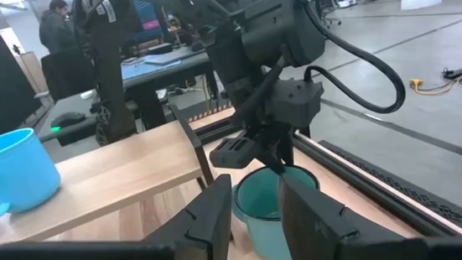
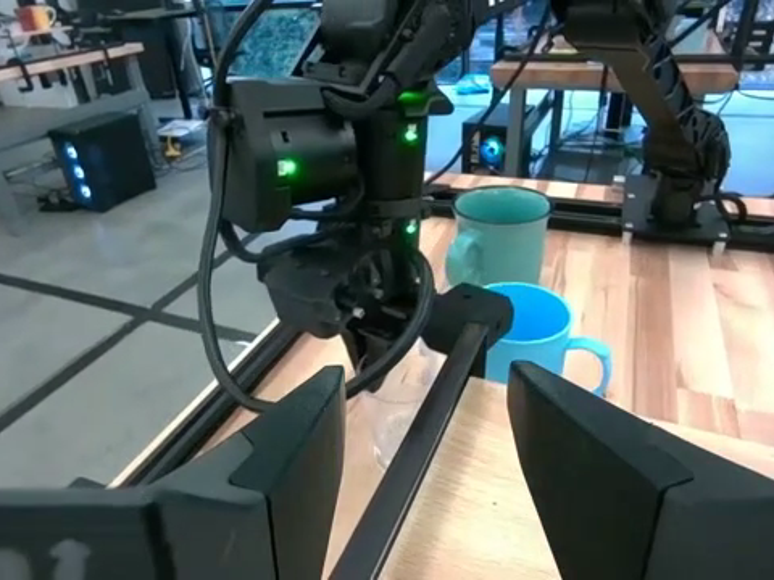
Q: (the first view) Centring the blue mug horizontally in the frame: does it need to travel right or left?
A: right
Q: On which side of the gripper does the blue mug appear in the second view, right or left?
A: right
